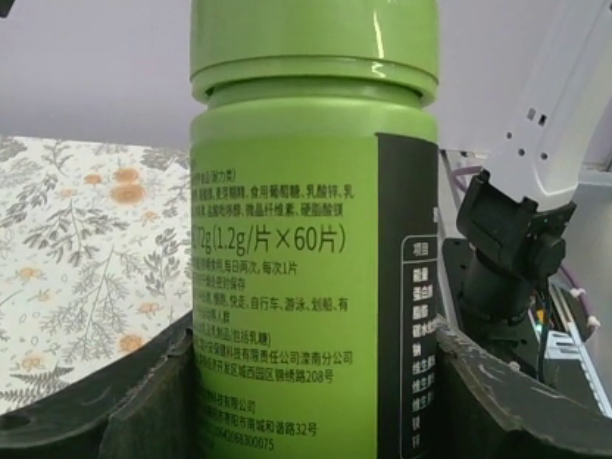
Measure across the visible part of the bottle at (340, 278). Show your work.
Actual size ≈ 4.6 cm
Opposite edges: (191, 278), (437, 278)
Apparent size = 437 − 191 = 246 px
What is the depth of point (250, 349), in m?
0.097
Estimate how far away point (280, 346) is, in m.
0.095
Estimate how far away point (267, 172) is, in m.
0.095
